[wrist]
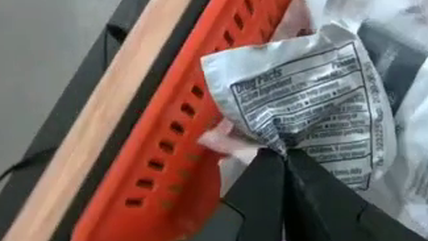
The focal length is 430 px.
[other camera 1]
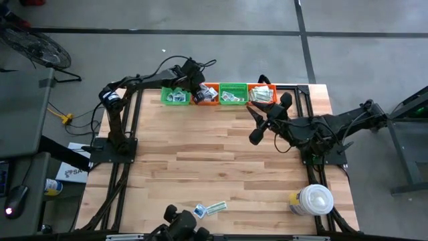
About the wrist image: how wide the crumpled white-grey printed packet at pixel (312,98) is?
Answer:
32 mm.
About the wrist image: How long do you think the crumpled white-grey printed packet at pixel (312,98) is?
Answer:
45 mm.
